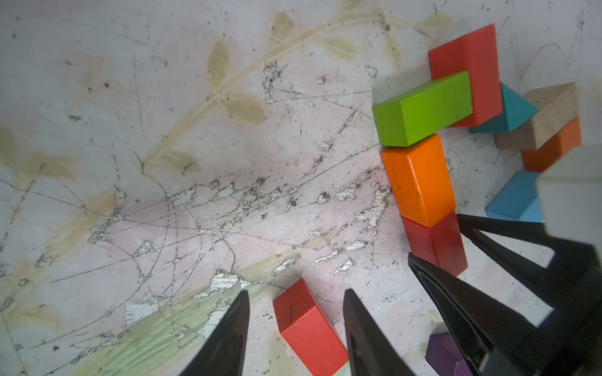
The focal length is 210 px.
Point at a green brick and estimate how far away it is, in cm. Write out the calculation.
Location: (429, 107)
Edges: (416, 88), (435, 132)
Apparent span = √((435 − 416)² + (132 − 88)²) = 48 px
Physical span ≈ 3.2 cm
Depth = focal length × physical span / apparent span = 210 × 3.2 / 48 = 14.0 cm
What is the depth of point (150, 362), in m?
0.145
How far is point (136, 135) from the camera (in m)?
0.121
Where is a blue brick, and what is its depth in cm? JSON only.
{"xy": [515, 204], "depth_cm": 20.3}
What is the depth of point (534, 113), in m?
0.174
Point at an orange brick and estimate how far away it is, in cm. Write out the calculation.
Location: (414, 165)
Edges: (410, 146), (432, 225)
Apparent span = √((432 − 410)² + (225 − 146)²) = 82 px
Physical span ≈ 6.1 cm
Depth = focal length × physical span / apparent span = 210 × 6.1 / 82 = 15.6 cm
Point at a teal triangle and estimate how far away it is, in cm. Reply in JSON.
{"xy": [519, 110], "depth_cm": 16.8}
